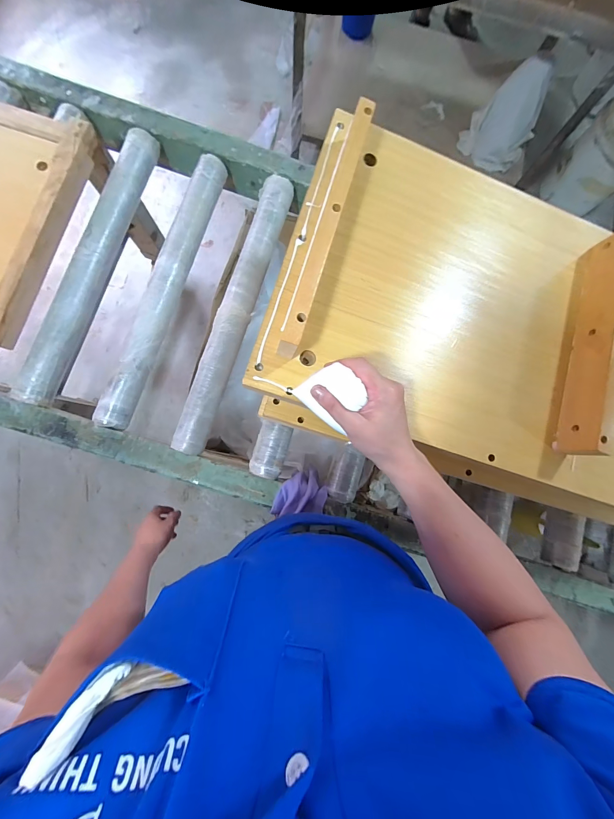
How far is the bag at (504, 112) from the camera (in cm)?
116.3
